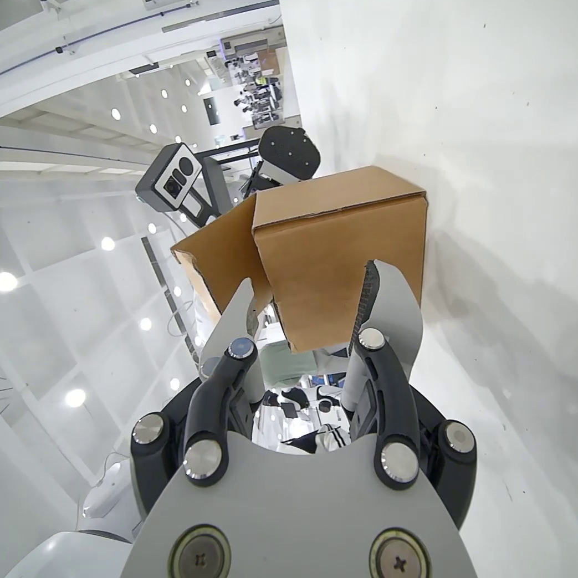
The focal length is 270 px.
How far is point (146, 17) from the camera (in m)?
2.67
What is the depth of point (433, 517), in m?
0.05
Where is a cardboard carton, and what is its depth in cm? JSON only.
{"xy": [304, 241], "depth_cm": 12.4}
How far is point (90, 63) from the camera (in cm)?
268.0
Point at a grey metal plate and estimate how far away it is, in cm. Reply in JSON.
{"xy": [265, 505], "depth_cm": 5.3}
